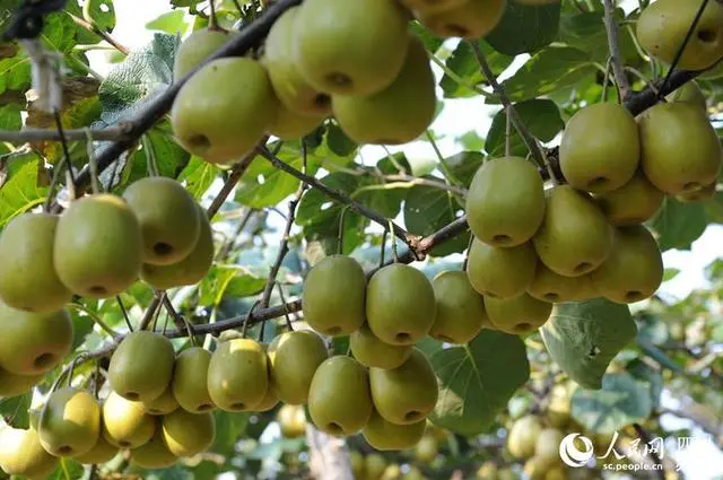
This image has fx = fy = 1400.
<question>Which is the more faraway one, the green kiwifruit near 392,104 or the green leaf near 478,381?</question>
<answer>The green leaf</answer>
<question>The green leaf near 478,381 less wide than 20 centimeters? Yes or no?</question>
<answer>Yes</answer>
